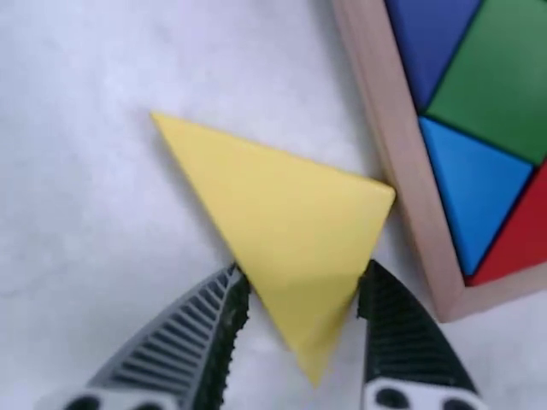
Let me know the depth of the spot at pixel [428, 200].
approx. 11.6 cm
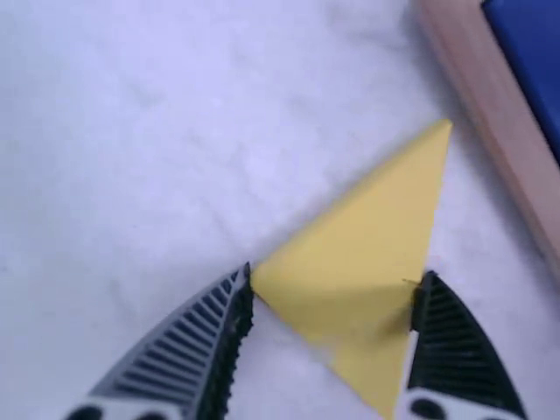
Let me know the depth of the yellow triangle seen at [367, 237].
approx. 11.5 cm
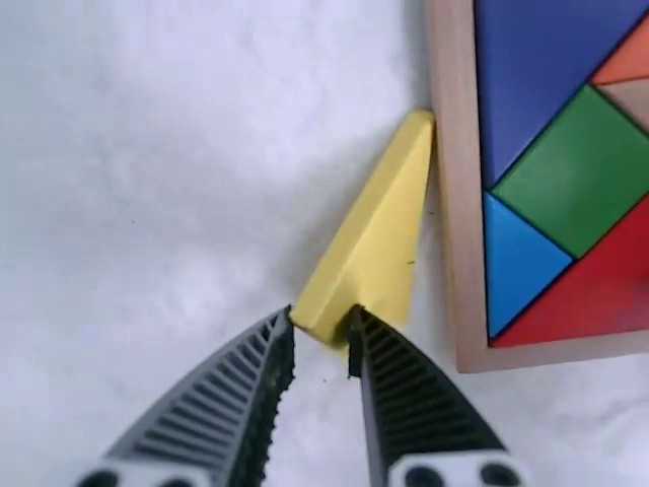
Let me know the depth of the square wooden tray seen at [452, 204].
approx. 13.5 cm
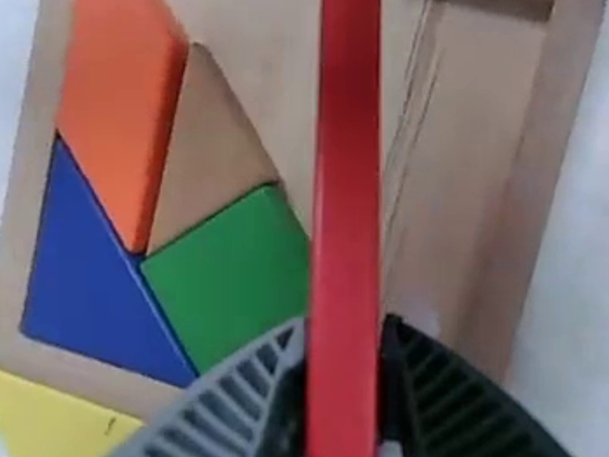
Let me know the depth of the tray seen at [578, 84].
approx. 15.0 cm
